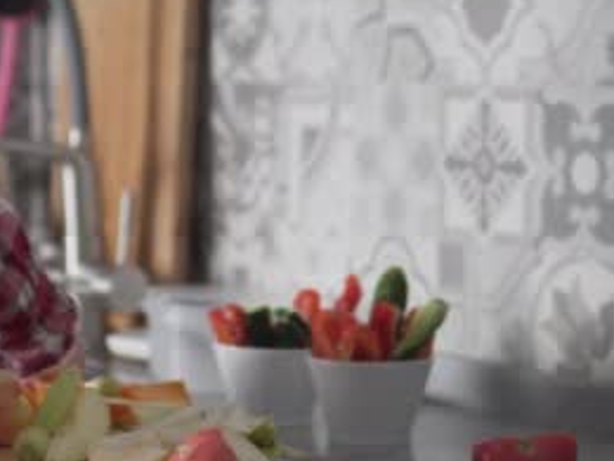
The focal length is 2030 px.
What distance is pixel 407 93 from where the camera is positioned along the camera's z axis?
6.20ft

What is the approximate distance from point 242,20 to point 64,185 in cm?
26

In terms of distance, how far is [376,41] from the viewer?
1.93 meters

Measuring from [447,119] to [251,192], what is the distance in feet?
1.19

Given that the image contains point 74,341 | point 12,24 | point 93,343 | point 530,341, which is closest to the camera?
point 74,341

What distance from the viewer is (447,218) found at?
1.85 m

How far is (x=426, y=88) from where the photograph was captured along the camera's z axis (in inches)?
73.5

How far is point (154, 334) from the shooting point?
2117mm

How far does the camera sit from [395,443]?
1.61 m

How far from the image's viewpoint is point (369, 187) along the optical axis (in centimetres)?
195

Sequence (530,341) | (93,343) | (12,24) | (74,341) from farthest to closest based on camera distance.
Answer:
(12,24)
(93,343)
(530,341)
(74,341)

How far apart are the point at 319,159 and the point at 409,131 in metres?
0.16

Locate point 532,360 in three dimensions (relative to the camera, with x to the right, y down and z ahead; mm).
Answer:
(193, 112, 1762)

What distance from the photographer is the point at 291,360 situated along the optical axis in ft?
5.47

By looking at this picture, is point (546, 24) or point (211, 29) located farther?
point (211, 29)

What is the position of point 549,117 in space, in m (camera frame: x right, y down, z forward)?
(0.20, -0.10, 1.72)

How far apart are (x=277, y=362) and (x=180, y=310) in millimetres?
412

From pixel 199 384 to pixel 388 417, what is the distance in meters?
0.48

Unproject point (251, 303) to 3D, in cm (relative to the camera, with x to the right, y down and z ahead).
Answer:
(-6, 8, 208)

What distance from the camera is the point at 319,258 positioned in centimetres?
203

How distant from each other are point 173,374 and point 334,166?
0.28 metres

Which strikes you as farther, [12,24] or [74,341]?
[12,24]

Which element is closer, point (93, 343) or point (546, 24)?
point (546, 24)
